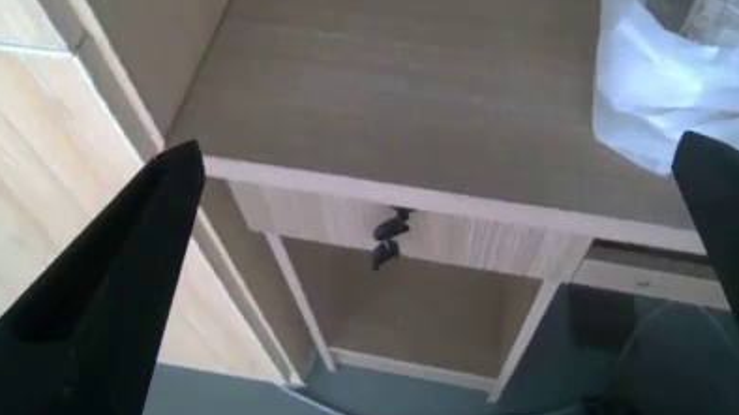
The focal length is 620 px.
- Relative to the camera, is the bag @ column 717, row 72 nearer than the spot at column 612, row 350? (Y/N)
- Y.
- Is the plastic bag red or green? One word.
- White
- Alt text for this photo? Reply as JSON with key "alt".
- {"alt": "Two black gripper fingers in front of a wooden desk with a drawer, a dark object hanging from its front, and a white plastic bag on top"}
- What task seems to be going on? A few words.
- Possibly opening a drawer
